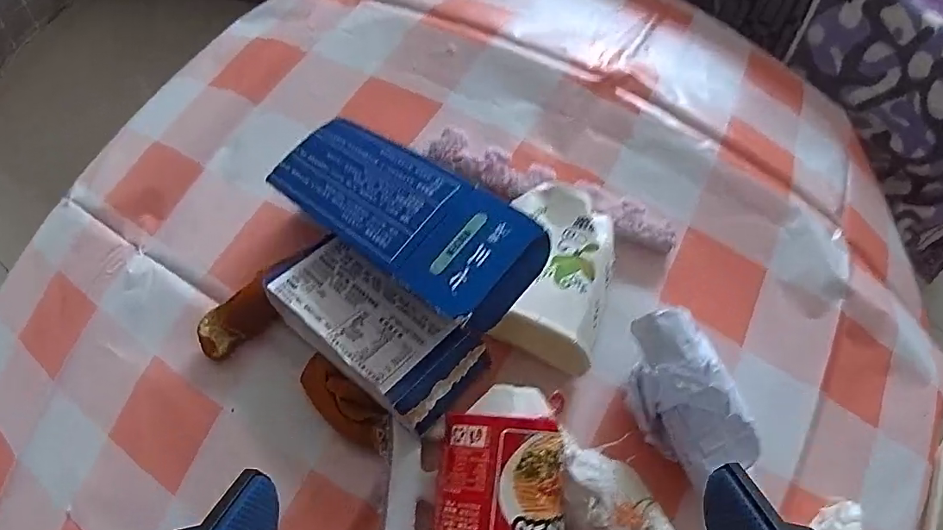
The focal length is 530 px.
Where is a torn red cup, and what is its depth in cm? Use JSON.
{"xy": [499, 486], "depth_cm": 20.1}
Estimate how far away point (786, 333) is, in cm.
27.9
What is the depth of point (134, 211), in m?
0.279
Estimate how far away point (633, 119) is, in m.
0.314
